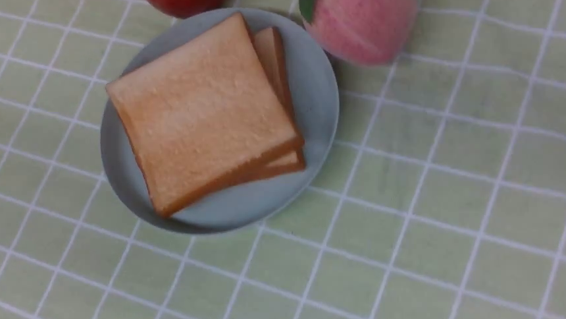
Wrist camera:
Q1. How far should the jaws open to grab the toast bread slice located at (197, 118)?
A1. 0.111 m.

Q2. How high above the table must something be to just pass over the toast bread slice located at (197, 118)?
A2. 0.047 m.

